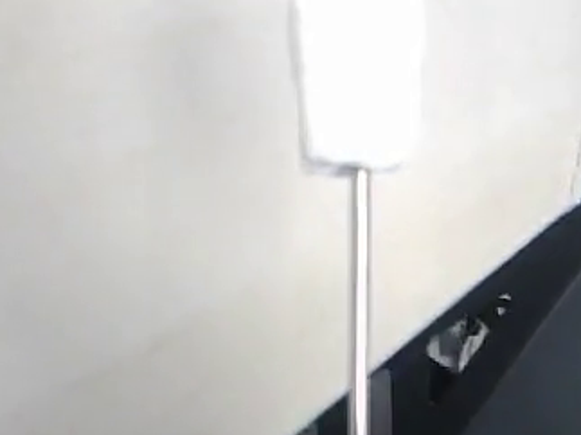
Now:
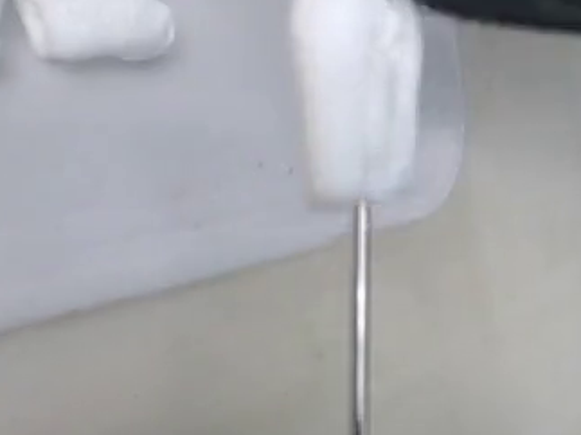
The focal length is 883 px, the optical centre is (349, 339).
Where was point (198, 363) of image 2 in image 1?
out of view
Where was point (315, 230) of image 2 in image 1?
out of view
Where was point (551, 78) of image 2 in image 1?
out of view
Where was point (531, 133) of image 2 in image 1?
out of view
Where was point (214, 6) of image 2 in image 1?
out of view
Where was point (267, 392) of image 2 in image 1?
out of view
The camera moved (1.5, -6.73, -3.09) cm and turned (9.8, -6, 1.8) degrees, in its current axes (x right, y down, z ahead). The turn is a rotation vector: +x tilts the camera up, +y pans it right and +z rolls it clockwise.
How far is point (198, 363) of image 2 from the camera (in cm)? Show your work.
Match in image 1: out of view, so can't triangulate
Estimated depth ≈ 20.7 cm
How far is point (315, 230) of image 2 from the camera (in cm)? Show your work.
Match in image 1: out of view, so can't triangulate
Estimated depth ≈ 23.4 cm
